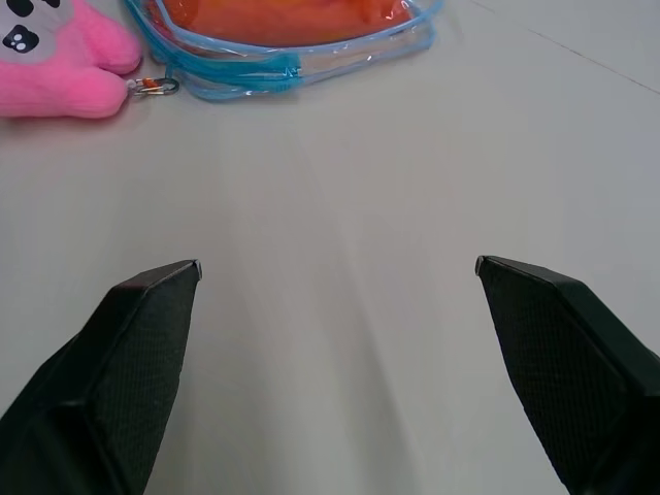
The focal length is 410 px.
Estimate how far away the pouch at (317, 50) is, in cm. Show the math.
Real size ≈ 17.4 cm
Endpoints: (151, 50), (421, 50)
Apparent size = 421 - 151 = 270 px
Distance = focal length · real size / apparent size = 410 · 17.4 / 270 = 26.4 cm
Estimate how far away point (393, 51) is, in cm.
27.3
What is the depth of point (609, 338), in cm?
6.2
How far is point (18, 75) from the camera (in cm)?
19.6
